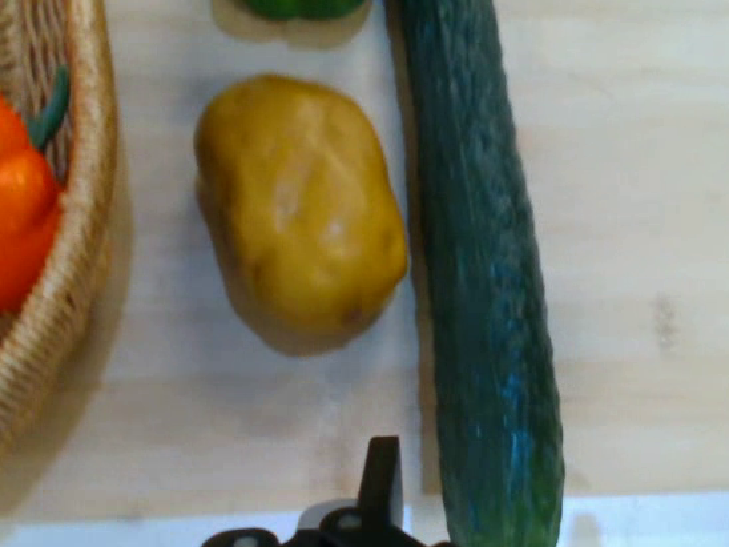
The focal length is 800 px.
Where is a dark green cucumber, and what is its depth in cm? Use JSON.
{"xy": [495, 379], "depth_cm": 23.2}
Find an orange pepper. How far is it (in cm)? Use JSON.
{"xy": [28, 182], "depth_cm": 22.1}
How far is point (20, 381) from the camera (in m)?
0.208
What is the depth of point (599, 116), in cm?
31.6
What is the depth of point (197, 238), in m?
0.295
